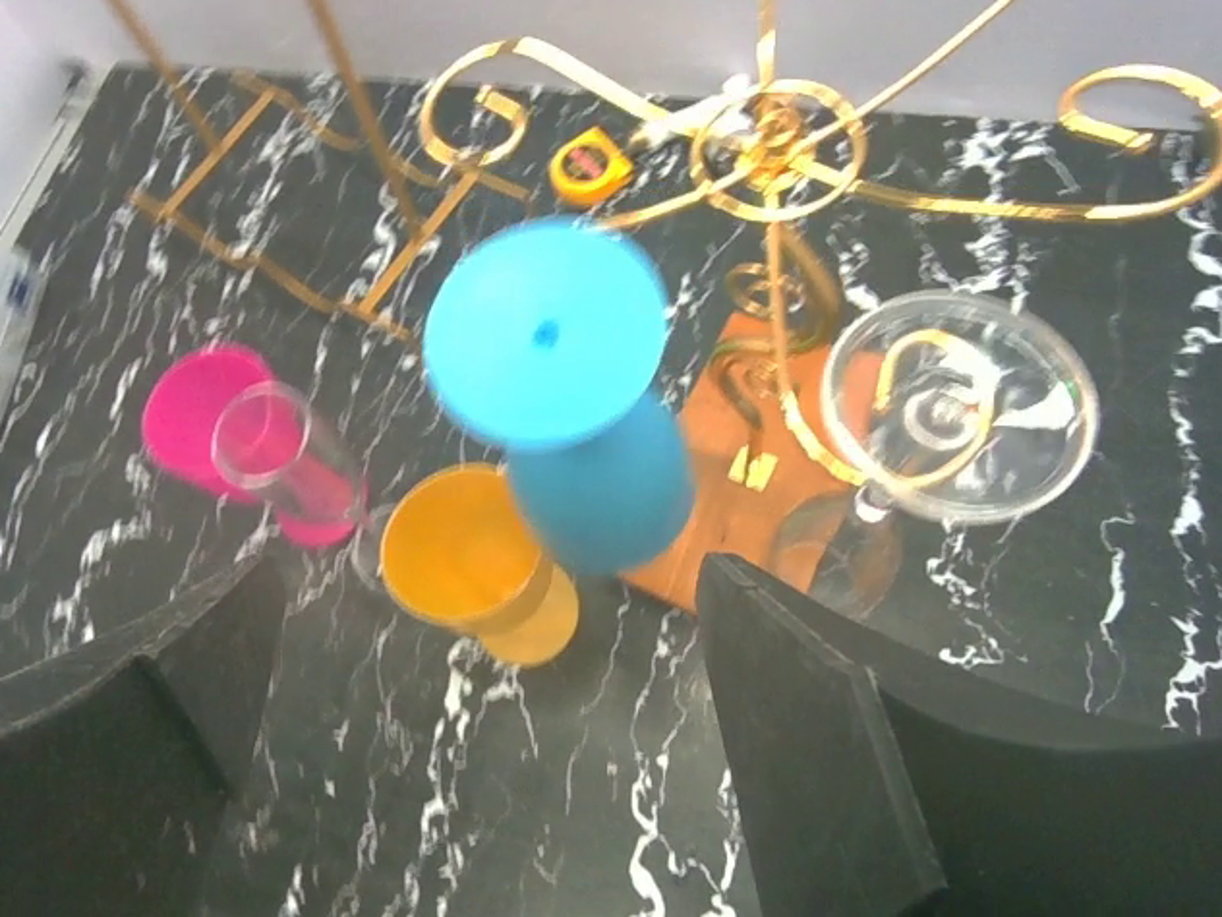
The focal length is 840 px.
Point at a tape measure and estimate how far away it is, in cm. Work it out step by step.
Pixel: (592, 171)
Endpoints: (558, 195), (616, 147)
Span in pixels = sqrt((616 - 558)^2 + (195 - 147)^2) = 75 px
True span ≈ 6.2 cm
Depth = focal length * true span / span in pixels = 840 * 6.2 / 75 = 69.4 cm
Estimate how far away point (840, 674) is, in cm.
8.7
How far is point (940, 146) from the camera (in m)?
0.641
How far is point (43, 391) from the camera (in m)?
0.745
